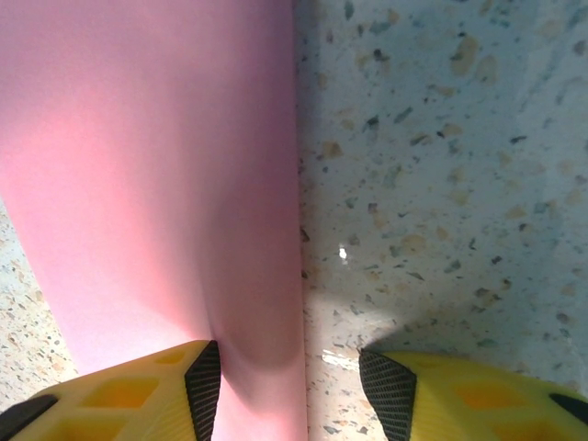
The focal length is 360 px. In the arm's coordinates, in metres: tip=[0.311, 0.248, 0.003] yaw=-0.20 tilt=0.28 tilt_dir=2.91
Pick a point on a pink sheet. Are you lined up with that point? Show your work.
Pink sheet: pixel (150, 188)
Spot straight below the gripper: (300, 357)
Error right in the picture: about -0.031 m
Error up in the picture: about 0.046 m
Picture right, in the arm's axes = (cos(yaw), sin(yaw)) = (cos(-0.20), sin(-0.20)) = (0.980, -0.199)
Picture up, in the arm's axes = (-sin(yaw), cos(yaw)) = (0.199, 0.980)
Move = error right * picture right + error up * picture up = -0.031 * (0.980, -0.199) + 0.046 * (0.199, 0.980) = (-0.021, 0.051) m
Target = tip + move = (0.311, 0.248) + (-0.021, 0.051) = (0.290, 0.299) m
Distance to move = sqrt((-0.021)^2 + 0.051^2) = 0.055 m
Lined up (within 0.02 m)? 0.055 >= 0.02, so no
